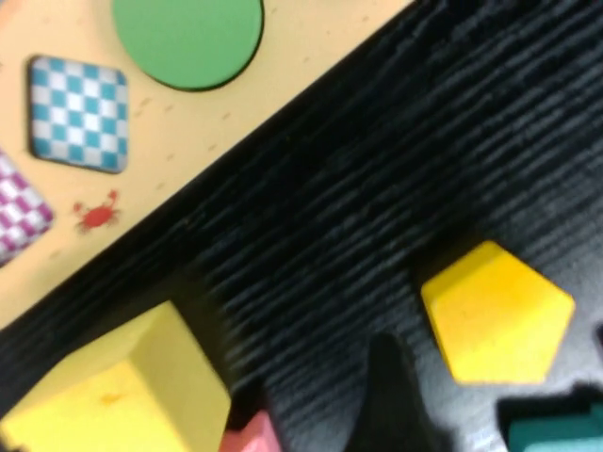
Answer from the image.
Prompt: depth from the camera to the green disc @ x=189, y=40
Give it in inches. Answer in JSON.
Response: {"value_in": 5.6}

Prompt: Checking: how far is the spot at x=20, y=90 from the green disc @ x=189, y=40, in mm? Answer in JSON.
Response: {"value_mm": 50}

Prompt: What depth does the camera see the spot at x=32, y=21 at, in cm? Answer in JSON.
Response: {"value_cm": 15.1}

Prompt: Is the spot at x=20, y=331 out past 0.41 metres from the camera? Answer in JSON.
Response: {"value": false}

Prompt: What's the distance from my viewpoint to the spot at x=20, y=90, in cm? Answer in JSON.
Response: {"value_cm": 15.4}

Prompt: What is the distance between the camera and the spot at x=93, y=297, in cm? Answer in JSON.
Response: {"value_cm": 16.2}

